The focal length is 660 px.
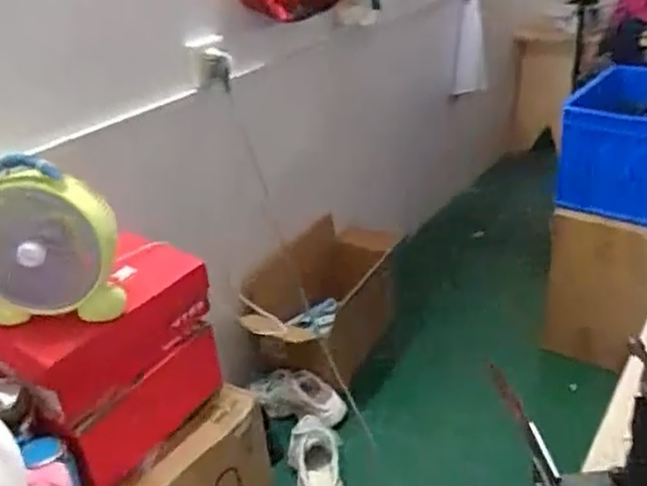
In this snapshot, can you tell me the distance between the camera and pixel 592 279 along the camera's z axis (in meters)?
1.449

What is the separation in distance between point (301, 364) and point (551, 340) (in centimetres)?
59.8

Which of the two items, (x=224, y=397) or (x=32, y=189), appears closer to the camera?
(x=32, y=189)

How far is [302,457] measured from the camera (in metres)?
1.359

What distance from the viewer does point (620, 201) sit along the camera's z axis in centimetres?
140.1

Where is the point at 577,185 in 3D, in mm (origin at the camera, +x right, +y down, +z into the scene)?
(543, -123, 1409)

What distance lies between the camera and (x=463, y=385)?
4.685 feet

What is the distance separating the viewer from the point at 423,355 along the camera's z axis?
4.976ft

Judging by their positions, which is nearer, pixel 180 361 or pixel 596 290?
pixel 180 361

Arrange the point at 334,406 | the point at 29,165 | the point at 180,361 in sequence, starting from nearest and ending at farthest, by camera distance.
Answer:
the point at 29,165 < the point at 180,361 < the point at 334,406

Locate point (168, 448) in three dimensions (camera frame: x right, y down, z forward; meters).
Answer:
(-0.266, 0.352, 1.144)

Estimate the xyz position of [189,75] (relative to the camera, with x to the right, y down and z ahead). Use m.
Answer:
(-0.261, -0.326, 1.298)

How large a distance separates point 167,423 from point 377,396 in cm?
52.3

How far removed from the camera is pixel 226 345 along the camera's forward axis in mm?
1594

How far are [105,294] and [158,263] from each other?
15.5 cm

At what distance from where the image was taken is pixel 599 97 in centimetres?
146.7

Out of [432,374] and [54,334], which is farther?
[432,374]

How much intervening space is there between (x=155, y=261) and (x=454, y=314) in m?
0.709

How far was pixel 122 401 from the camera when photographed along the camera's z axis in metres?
1.151

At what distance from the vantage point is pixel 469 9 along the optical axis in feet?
6.080

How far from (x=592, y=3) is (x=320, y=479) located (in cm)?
178.4

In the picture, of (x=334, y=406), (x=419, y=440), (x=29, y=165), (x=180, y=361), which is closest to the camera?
(x=29, y=165)

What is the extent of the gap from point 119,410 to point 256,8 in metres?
0.850
